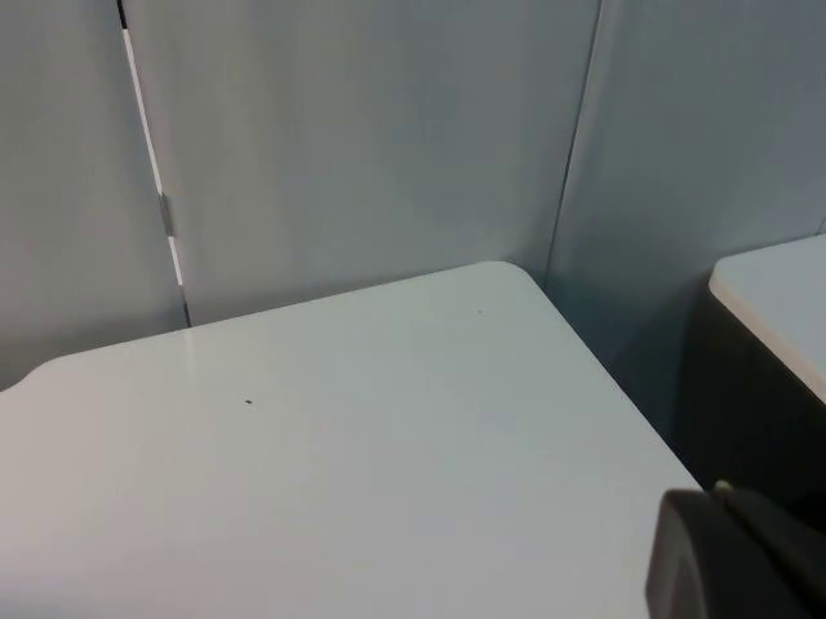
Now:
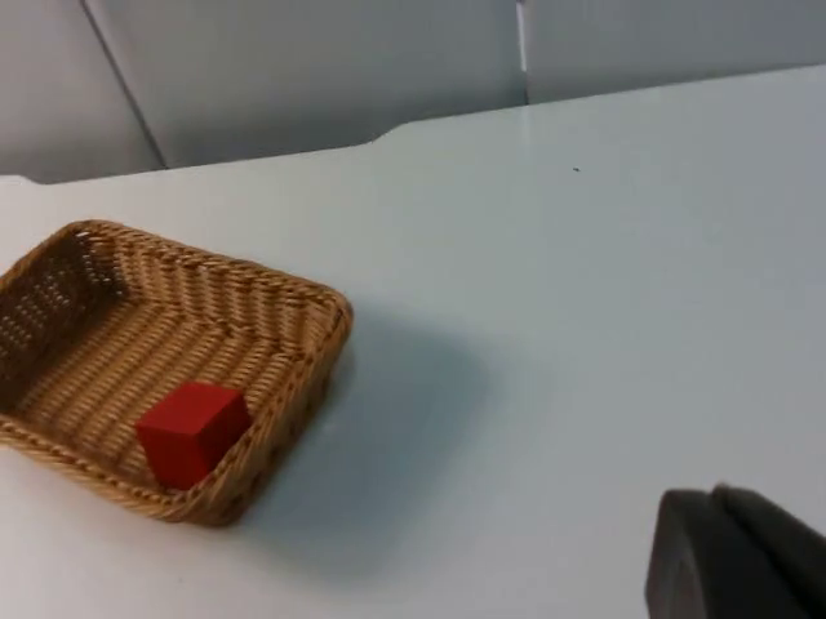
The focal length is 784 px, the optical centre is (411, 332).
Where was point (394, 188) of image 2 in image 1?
[47, 448]
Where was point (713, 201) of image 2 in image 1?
[382, 426]
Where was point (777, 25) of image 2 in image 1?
[412, 240]
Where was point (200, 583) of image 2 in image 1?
out of view
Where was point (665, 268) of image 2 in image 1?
[350, 512]
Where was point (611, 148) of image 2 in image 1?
[280, 373]
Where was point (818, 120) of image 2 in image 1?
[459, 326]
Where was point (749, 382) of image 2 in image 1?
out of view
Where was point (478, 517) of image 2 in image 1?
out of view
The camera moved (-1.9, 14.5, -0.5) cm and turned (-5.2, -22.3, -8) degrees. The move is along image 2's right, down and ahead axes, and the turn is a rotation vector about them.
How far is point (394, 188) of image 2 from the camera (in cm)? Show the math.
Same point in image 1: (47, 448)
Lens distortion: small
Corrected for the turn = (47, 448) rotated by (5.2, 22.3, 8) degrees = (370, 342)
Disparity in y = 342 - 188 = 154 px
Pixels from centre = 342 - 332 = 10 px
Depth = (focal length × move down - pixels from centre × move ahead) / disparity = (784 × 14.5 - 10 × (-0.5)) / 154 = (11368 - (-5)) / 154 = 11373 / 154 = 73.9 cm
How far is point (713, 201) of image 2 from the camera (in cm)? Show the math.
Same point in image 1: (382, 426)
Lens distortion: small
Corrected for the turn = (382, 426) rotated by (5.2, 22.3, 8) degrees = (689, 374)
Disparity in y = 374 - 201 = 173 px
Pixels from centre = 374 - 332 = 42 px
Depth = (focal length × move down - pixels from centre × move ahead) / disparity = (784 × 14.5 - 42 × (-0.5)) / 173 = (11368 - (-21)) / 173 = 11389 / 173 = 65.8 cm
